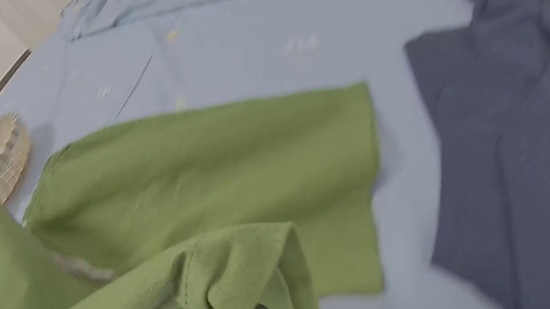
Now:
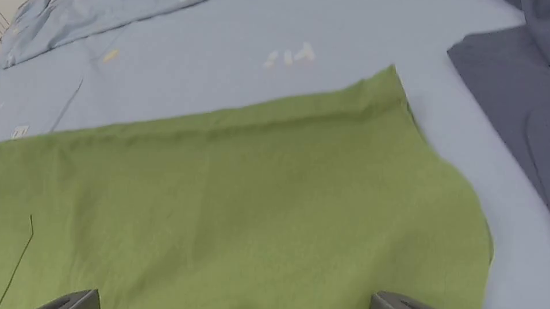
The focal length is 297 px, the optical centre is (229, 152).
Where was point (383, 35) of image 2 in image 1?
[366, 30]
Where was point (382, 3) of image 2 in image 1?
[373, 3]
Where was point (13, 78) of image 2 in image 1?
[84, 49]
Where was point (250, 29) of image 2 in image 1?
[277, 21]
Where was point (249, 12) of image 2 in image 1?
[277, 6]
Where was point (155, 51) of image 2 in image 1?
[208, 34]
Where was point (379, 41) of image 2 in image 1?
[362, 34]
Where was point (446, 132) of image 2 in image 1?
[387, 97]
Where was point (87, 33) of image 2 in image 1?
[148, 13]
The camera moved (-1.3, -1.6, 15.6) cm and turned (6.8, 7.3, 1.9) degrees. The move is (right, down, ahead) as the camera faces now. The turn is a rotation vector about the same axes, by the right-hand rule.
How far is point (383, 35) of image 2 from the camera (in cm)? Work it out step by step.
Match in image 1: (366, 30)
Lens distortion: too large to triangulate
Estimated depth ≈ 25.6 cm
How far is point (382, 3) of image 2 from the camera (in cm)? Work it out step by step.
Match in image 1: (373, 3)
Lens distortion: too large to triangulate
Estimated depth ≈ 29.2 cm
